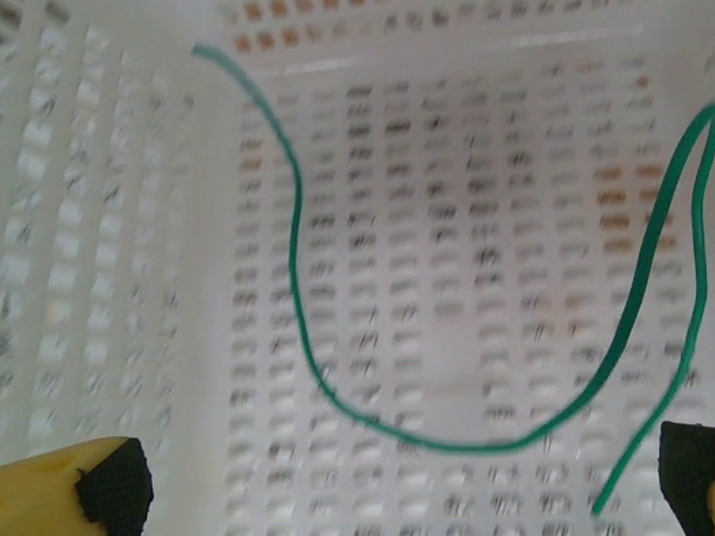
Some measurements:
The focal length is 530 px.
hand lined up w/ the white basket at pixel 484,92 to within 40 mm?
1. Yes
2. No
2. No
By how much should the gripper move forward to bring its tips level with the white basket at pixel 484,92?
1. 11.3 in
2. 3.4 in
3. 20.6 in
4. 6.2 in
4. 6.2 in
